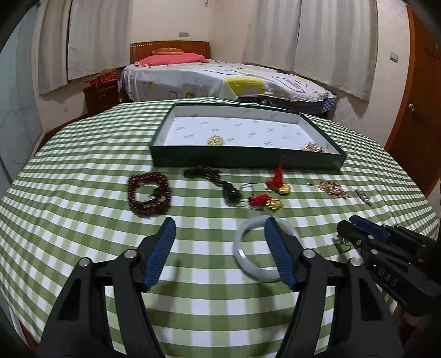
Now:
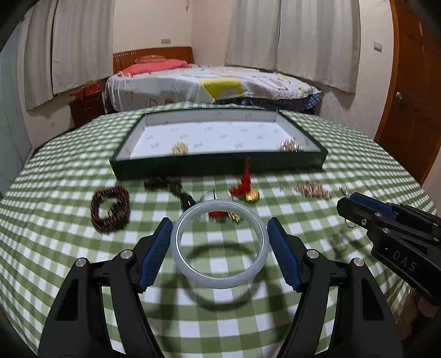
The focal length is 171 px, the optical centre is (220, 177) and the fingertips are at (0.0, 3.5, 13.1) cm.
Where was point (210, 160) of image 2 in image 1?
[244, 154]
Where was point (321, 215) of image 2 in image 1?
[340, 211]
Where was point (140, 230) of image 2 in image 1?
[183, 215]
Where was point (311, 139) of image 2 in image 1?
[332, 143]
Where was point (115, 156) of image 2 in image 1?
[152, 142]
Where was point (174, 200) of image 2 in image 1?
[215, 189]
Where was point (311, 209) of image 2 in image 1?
[332, 205]
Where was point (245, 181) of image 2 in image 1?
[279, 176]
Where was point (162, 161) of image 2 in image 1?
[199, 151]
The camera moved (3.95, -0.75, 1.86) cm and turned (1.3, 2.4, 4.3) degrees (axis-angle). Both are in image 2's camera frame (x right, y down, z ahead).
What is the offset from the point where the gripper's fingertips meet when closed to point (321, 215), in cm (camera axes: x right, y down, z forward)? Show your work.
Match in image 1: (340, 211)
Lens distortion: too large to triangulate
Depth by eye ~ 17.9 cm
Right of the camera ~ 12.3 cm
Down from the camera ~ 4.7 cm
From the fingertips = (right, down, depth) - fingertips = (12.3, 4.7, 17.9) - (0.0, 3.5, 13.1) = (12.3, 1.2, 4.8) cm
If I closed now, would that point be between the fingertips? no
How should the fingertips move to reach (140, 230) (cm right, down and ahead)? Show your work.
Match in image 1: (183, 215)
Lens distortion: too large to triangulate
Depth by eye ~ 15.7 cm
Right of the camera ~ -8.3 cm
Down from the camera ~ 5.4 cm
From the fingertips = (right, down, depth) - fingertips = (-8.3, 5.4, 15.7) - (0.0, 3.5, 13.1) = (-8.3, 1.9, 2.6) cm
If I closed now, would that point be between the fingertips? no
